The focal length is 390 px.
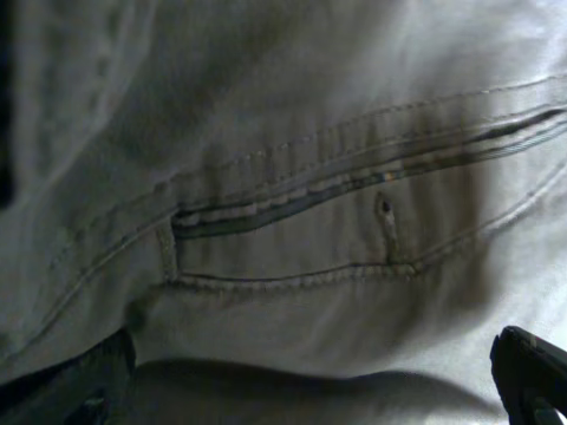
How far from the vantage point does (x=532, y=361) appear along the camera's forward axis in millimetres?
75

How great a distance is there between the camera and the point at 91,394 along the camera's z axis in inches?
3.34

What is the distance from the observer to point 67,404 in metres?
0.077

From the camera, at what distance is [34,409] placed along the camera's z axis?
6.8 centimetres

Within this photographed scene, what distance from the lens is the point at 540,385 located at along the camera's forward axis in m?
0.072

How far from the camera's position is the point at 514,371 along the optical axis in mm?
81

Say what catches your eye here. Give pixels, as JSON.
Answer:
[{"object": "shorts", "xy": [321, 141]}, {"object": "welt pocket", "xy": [369, 188]}]

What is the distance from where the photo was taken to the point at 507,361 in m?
0.084
